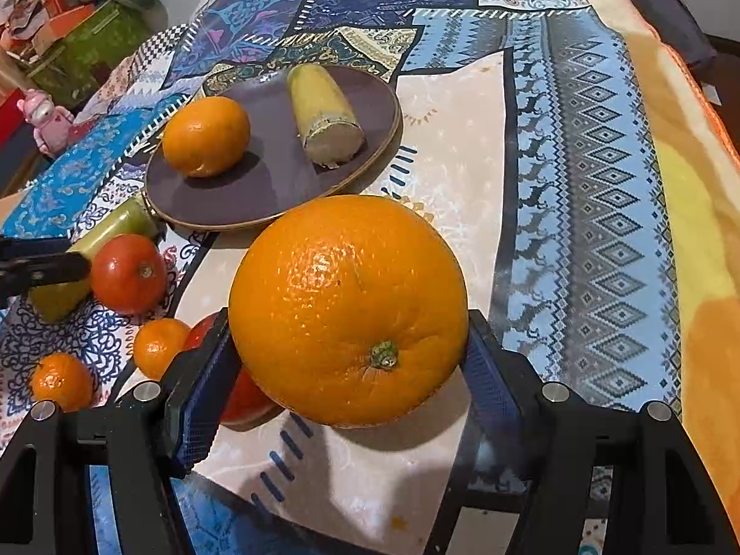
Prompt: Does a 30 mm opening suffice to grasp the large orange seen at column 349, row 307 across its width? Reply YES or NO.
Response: NO

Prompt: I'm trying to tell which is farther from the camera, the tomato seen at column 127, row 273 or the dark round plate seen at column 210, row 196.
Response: dark round plate

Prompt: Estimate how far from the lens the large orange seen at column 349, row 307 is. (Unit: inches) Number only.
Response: 3.6

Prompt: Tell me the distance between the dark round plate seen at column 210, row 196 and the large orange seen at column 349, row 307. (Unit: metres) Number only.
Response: 0.189

